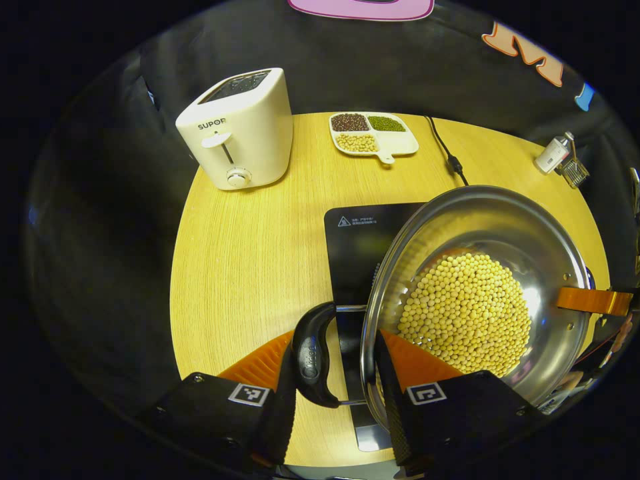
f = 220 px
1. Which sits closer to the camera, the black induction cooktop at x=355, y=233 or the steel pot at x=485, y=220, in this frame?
the steel pot
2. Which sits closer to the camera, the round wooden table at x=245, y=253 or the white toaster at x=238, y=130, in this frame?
the white toaster
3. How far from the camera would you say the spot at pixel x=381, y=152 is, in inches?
roughly 11.5 in
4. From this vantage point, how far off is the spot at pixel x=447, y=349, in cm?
roughly 14.4 cm
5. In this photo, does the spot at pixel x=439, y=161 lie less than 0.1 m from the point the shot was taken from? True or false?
false
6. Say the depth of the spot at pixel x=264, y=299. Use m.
roughly 0.228 m
